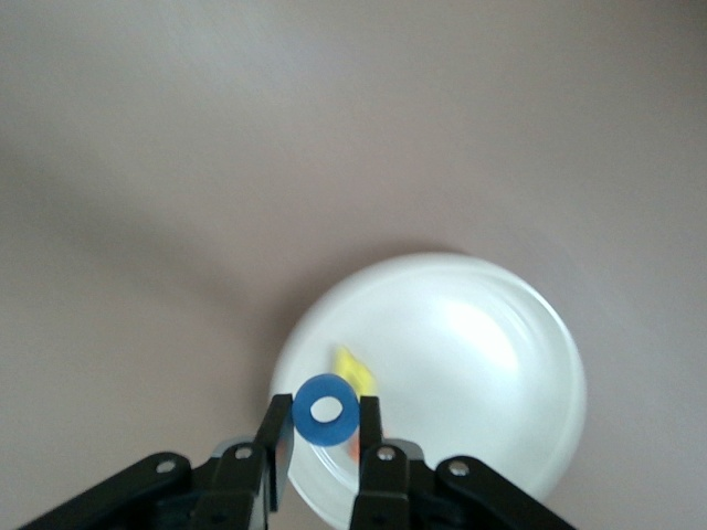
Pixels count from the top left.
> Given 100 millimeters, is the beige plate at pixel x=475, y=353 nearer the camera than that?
nope
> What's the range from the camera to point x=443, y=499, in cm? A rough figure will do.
10 centimeters
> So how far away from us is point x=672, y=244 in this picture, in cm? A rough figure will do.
29 centimeters
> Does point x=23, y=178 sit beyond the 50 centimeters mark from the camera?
nope
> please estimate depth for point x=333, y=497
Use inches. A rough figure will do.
11 inches
